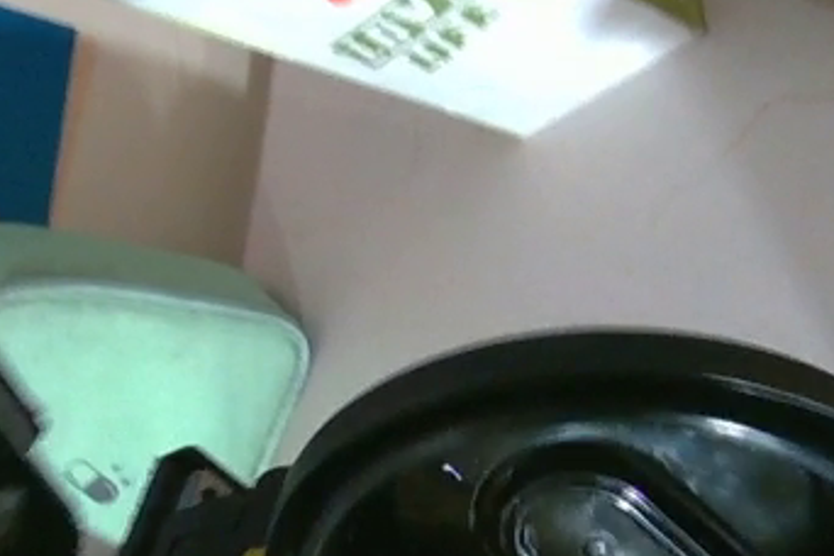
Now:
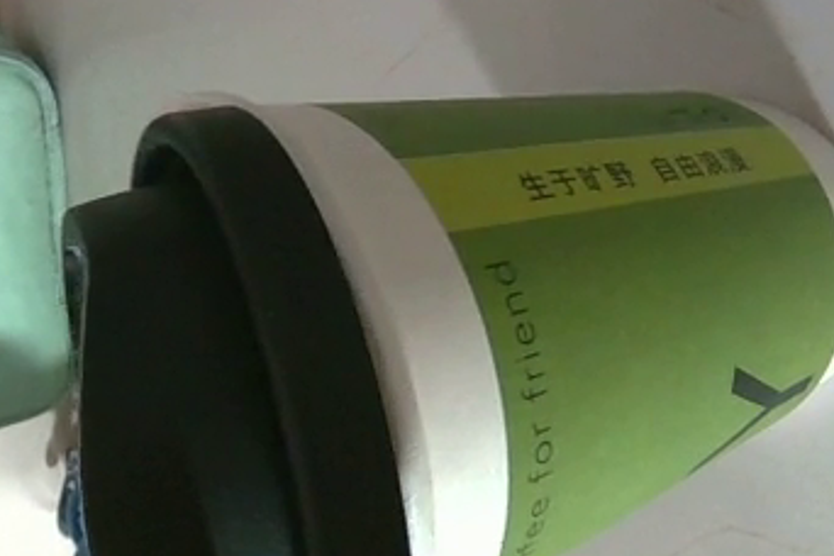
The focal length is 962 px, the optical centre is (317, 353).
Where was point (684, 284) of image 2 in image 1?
out of view
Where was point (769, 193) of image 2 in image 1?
out of view
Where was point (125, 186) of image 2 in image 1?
hidden
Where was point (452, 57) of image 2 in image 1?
out of view
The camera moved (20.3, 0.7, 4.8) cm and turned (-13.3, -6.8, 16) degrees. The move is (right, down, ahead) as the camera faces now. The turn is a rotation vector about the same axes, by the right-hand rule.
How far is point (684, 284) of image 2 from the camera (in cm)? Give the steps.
In image 1: out of view, so can't triangulate
Estimated depth ~ 13.2 cm
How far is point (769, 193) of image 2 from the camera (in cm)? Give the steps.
In image 1: out of view, so can't triangulate
Estimated depth ~ 14.8 cm
